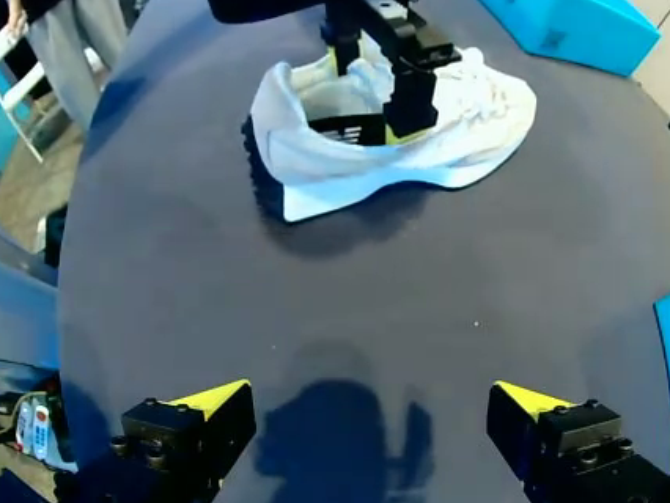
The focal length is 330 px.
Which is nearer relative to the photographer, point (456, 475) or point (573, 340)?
point (456, 475)

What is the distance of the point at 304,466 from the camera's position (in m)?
0.21

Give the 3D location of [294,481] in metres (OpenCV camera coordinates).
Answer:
(-0.036, 0.174, 0.207)

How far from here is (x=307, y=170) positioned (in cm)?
22.8

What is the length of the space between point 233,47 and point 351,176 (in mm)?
300

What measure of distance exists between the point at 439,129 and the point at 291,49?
25.7 centimetres

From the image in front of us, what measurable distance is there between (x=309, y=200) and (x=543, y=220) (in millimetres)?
227

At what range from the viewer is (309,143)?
210 mm

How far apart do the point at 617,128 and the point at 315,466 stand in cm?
58.1

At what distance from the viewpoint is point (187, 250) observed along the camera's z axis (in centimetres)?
27.3

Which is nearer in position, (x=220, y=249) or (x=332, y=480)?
(x=332, y=480)

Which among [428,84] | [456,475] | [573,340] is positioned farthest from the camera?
[573,340]

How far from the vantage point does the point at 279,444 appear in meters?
0.22

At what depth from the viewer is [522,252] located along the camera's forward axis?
26.9 cm

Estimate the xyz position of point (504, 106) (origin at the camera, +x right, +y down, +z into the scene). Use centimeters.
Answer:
(15.0, -13.6, 25.3)

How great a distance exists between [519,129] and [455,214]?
0.368 ft

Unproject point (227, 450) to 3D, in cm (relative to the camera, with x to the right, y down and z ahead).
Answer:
(-3.6, 6.1, 8.7)

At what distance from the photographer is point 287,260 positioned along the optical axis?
269mm

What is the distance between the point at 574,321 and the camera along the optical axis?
0.802 ft

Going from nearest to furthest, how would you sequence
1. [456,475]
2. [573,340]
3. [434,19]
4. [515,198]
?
[456,475]
[573,340]
[515,198]
[434,19]

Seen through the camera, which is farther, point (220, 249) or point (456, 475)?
point (220, 249)

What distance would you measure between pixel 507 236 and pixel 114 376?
38.2cm

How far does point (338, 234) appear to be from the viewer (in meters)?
0.28
